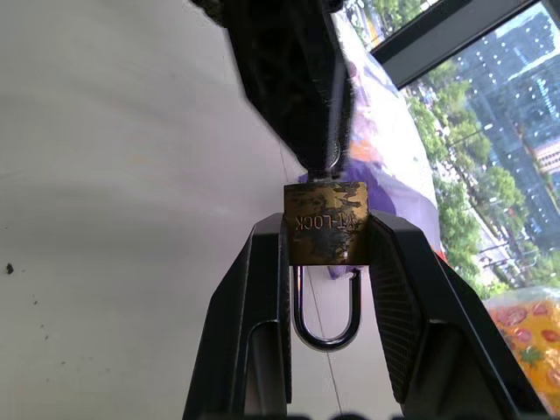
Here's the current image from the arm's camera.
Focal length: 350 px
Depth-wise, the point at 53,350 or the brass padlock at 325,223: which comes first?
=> The brass padlock at 325,223.
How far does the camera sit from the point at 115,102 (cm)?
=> 24.8 cm.
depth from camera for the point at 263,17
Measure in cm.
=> 8.8 cm.
